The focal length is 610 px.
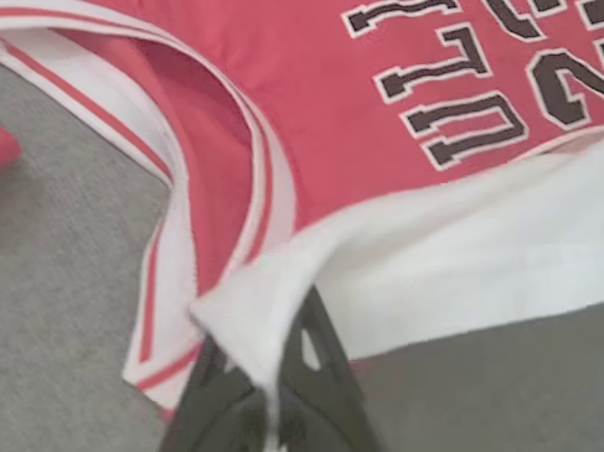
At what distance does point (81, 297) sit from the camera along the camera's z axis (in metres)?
0.189

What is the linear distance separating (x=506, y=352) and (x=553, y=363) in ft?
0.077

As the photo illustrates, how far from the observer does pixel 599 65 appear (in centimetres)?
29.8

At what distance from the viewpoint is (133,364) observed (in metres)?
0.188

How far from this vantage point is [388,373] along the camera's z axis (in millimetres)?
218

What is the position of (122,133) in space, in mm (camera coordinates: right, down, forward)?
(-63, -33, 211)

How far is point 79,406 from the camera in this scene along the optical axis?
7.05 inches

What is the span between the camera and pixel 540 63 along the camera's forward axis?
283 millimetres

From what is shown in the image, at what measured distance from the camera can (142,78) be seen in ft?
0.689

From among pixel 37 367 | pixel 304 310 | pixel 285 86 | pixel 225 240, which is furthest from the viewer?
pixel 285 86

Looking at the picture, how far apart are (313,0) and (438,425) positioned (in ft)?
0.572

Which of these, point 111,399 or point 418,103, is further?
point 418,103

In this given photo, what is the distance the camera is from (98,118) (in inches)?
8.29

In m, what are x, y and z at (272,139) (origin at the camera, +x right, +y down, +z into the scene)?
(-0.011, -0.031, 0.218)

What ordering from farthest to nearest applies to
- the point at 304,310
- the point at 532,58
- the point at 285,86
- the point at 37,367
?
the point at 532,58 > the point at 285,86 > the point at 37,367 > the point at 304,310

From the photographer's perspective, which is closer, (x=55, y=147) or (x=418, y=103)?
(x=55, y=147)

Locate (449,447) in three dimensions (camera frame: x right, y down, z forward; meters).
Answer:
(0.053, 0.080, 0.219)

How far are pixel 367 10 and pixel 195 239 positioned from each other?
0.427 feet

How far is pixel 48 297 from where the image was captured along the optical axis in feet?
0.610

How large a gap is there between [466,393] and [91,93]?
0.175 meters

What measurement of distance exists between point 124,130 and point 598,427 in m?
0.219

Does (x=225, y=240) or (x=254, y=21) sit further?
(x=254, y=21)

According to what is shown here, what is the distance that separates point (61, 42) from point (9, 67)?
0.020 meters
